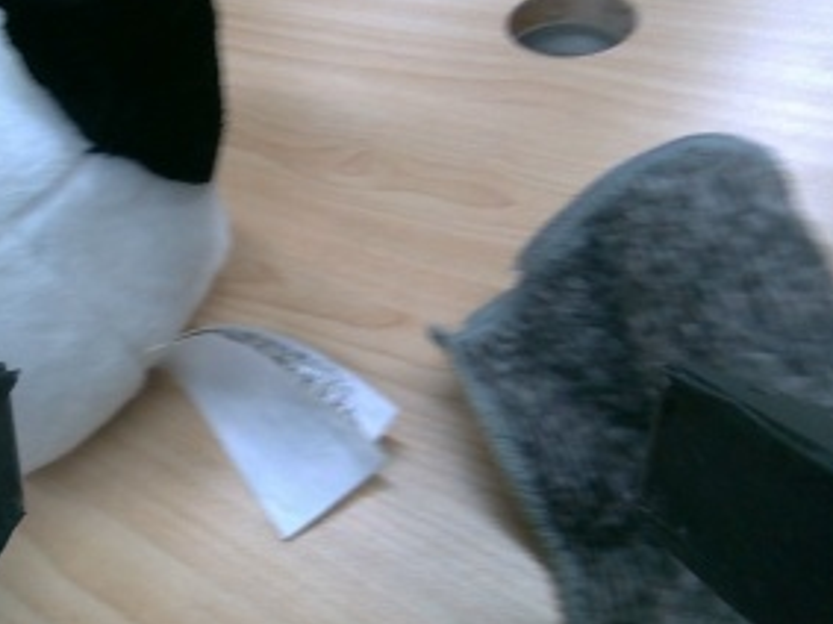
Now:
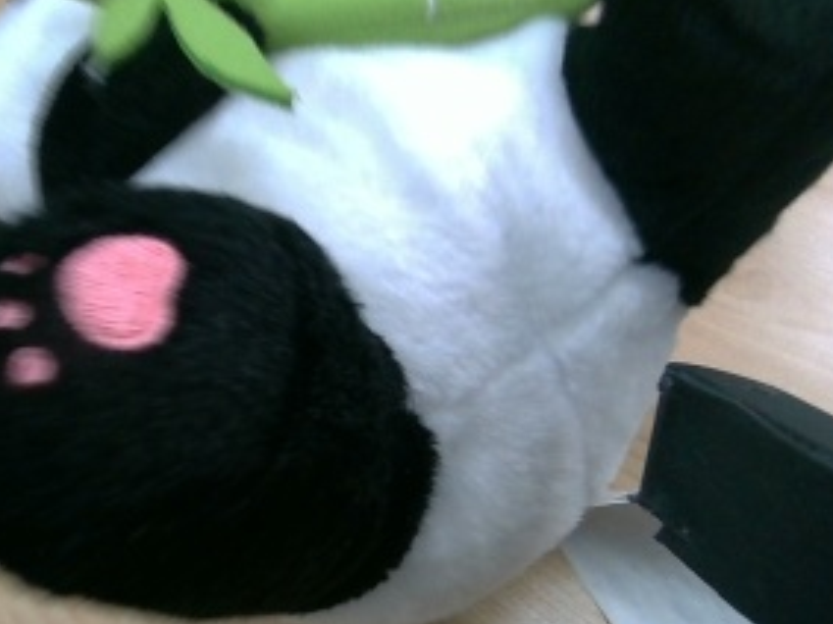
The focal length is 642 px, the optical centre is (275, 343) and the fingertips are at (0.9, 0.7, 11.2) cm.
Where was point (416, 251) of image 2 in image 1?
out of view
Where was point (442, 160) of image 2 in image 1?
out of view
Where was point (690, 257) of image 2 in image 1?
[128, 142]
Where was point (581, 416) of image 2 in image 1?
[69, 278]
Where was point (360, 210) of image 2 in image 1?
out of view
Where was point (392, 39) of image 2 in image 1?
out of view
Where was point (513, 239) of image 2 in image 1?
out of view
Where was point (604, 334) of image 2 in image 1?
[68, 212]
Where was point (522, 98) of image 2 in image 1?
out of view
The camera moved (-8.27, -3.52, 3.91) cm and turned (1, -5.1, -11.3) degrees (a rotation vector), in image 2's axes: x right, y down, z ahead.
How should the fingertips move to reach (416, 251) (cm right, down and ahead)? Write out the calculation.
In image 1: out of view, so can't triangulate
Depth ≈ 9.3 cm
Right of the camera = (x - centre x) * depth / focal length = (416 - 275) * 9.3 / 642 = 2.0 cm
Down from the camera = (y - centre y) * depth / focal length = (251 - 343) * 9.3 / 642 = -1.3 cm
Offset = (right, down, depth) - fingertips = (2.0, -1.3, 9.3) - (0.9, 0.7, 11.2) = (1.1, -2.0, -1.9) cm
Between the fingers? no
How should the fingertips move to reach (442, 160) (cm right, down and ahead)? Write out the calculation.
In image 1: out of view, so can't triangulate
Depth ≈ 9.3 cm
Right of the camera = (x - centre x) * depth / focal length = (442 - 275) * 9.3 / 642 = 2.4 cm
Down from the camera = (y - centre y) * depth / focal length = (160 - 343) * 9.3 / 642 = -2.7 cm
Offset = (right, down, depth) - fingertips = (2.4, -2.7, 9.3) - (0.9, 0.7, 11.2) = (1.5, -3.4, -1.9) cm
Between the fingers? no
